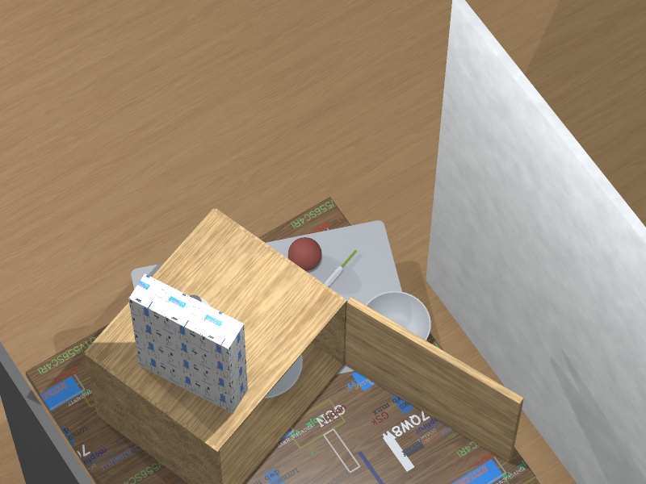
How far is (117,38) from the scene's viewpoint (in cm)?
595.1

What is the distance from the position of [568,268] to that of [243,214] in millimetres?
1169

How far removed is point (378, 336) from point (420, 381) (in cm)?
13.1

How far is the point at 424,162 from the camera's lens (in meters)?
5.801

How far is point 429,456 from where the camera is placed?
4.699 meters

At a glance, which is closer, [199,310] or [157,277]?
[199,310]

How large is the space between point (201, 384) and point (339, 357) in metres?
0.456

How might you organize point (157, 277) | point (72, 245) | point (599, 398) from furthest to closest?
point (72, 245), point (599, 398), point (157, 277)

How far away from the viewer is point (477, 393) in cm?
450.8

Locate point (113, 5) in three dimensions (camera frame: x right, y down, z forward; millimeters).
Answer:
(-510, -577, 5993)

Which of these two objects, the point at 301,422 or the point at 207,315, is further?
the point at 301,422

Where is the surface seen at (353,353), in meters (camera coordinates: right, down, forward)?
(0.058, 0.214, 4.708)

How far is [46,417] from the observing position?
448.8 cm

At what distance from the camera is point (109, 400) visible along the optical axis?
4.597m

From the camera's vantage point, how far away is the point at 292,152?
19.068ft

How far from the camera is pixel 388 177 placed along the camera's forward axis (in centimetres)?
578.2

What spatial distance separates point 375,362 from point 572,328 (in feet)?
1.575
